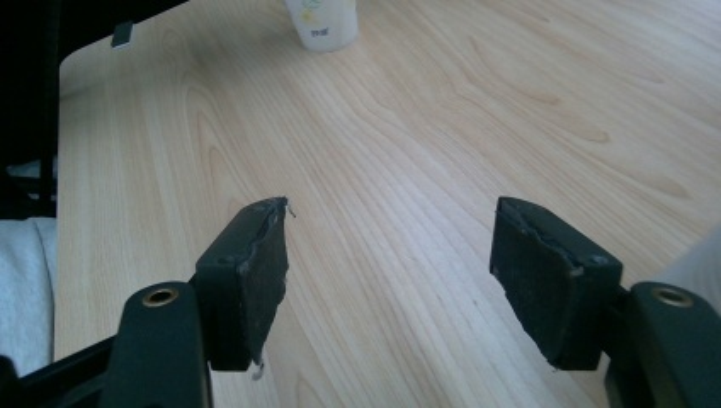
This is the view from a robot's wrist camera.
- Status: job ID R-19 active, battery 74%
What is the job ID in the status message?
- The job ID is R-19.
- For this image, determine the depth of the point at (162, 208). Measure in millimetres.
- 261 mm
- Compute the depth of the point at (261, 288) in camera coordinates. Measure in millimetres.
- 78 mm
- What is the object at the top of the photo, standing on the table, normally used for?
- It is normally used for holding drinks.
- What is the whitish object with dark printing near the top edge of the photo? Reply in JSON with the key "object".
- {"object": "cup"}
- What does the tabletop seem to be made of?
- It seems to be made of light wood or a wood-look laminate.
